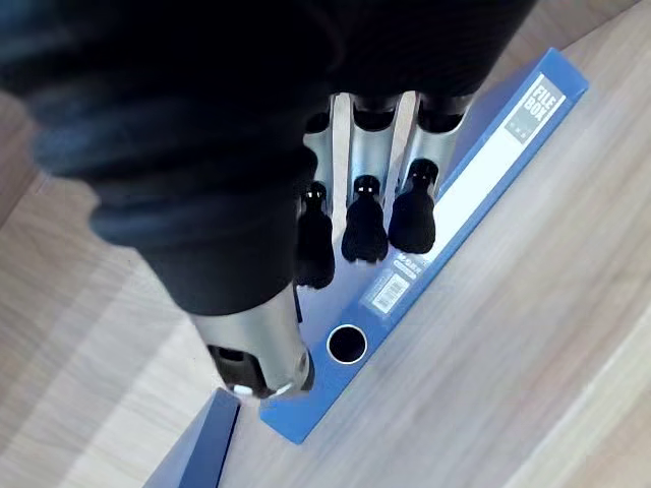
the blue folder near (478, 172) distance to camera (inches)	8
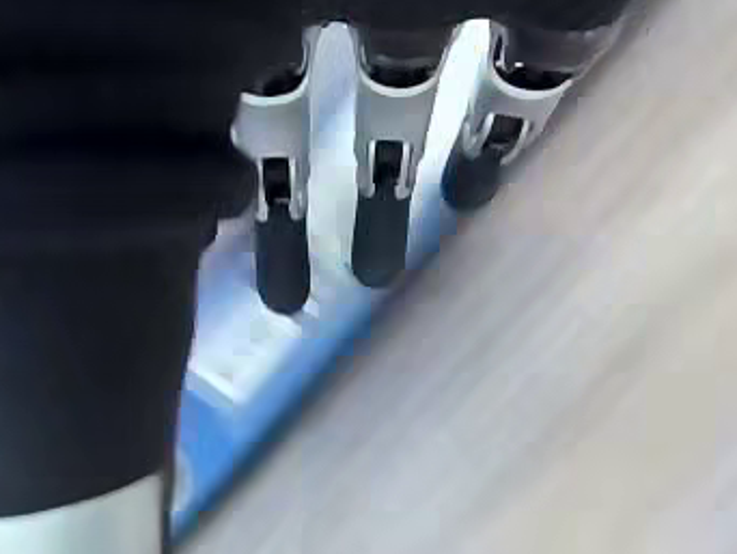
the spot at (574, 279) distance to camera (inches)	6
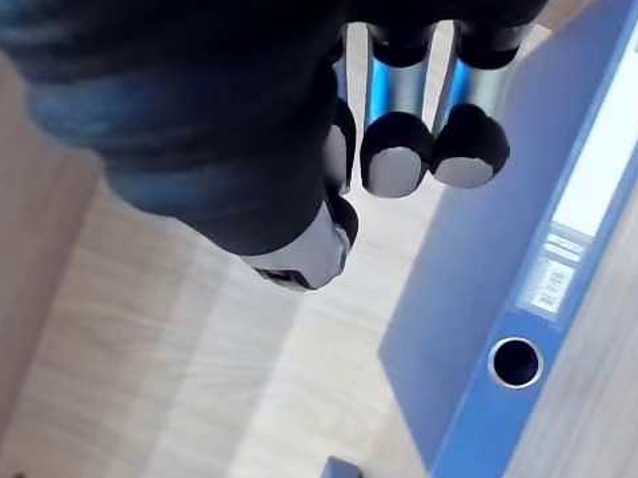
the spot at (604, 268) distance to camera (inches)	7
